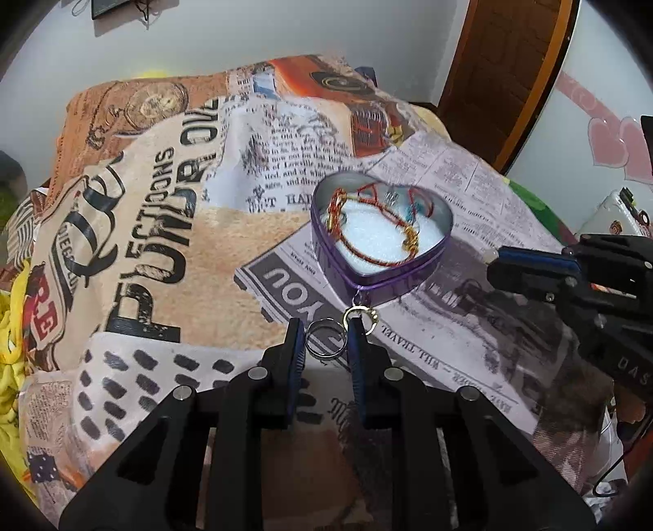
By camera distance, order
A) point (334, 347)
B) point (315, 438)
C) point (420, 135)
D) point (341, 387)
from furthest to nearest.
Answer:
1. point (420, 135)
2. point (334, 347)
3. point (341, 387)
4. point (315, 438)

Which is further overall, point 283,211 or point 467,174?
point 467,174

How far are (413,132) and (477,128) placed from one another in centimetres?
177.5

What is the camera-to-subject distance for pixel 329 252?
14.6cm

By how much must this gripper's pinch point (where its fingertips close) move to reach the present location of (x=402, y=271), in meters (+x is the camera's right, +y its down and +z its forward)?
(0.042, -0.030, 0.007)

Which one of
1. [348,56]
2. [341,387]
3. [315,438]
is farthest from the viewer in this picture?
[348,56]

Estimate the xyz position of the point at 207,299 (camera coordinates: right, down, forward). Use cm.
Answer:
(-6.6, 2.0, 12.7)

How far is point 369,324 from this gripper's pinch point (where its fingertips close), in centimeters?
2.9

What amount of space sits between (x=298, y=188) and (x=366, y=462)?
7.78 inches

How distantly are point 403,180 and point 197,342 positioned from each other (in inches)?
8.74

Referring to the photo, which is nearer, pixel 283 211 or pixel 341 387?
pixel 341 387

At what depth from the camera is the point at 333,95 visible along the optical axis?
459 mm

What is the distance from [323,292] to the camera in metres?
0.158

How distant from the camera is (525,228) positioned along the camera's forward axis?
203 millimetres

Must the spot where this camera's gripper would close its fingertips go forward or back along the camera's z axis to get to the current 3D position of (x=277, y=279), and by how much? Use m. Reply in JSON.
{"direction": "forward", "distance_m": 0.028}

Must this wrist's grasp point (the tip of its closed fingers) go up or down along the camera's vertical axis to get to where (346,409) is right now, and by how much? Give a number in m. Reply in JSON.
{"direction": "down", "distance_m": 0.031}

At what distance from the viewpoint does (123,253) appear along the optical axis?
0.446ft

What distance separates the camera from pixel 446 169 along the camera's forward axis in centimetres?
24.7

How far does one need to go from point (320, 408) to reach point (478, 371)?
96 mm

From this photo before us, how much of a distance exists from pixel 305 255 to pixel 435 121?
0.460 meters

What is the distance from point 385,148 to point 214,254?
22.3cm

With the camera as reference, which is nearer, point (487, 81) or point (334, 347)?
point (334, 347)

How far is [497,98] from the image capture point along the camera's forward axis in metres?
1.171

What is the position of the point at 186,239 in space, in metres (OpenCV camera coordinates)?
(-0.091, -0.015, 0.144)

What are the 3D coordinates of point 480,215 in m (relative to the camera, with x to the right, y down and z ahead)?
(0.148, -0.046, 0.207)

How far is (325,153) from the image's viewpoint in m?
0.234

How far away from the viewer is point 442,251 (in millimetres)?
154
